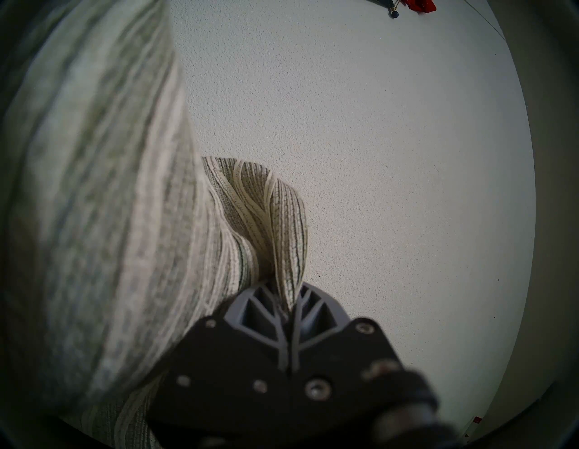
Prompt: I need the actual distance from the spot at pixel 392,122 to the spot at pixel 372,200, not the on-screen one. Report lengths in metres.
Response: 0.193 metres

Prompt: Along the viewing direction, how far away is the spot at pixel 379,106 in metres?
Response: 0.466 metres

Prompt: For this image, is the spot at pixel 441,99 less than 0.3 metres away from the camera? Yes or no?
Response: No

Prompt: What's the spatial distance between the spot at pixel 448,308 and the spot at pixel 441,99 in metres?
Response: 0.642 metres

Prompt: What's the depth to the spot at pixel 448,308 in metres?
Response: 0.631 metres

Prompt: Give me the range from the camera to the spot at pixel 392,122. Report lengths in metres.
Response: 0.484 metres

Prompt: The spot at pixel 379,106 is how far from the spot at pixel 468,197 in metres?
Response: 0.448 metres

Prompt: In this image, which is closer: the spot at pixel 468,197 or the spot at pixel 372,200?
Response: The spot at pixel 372,200

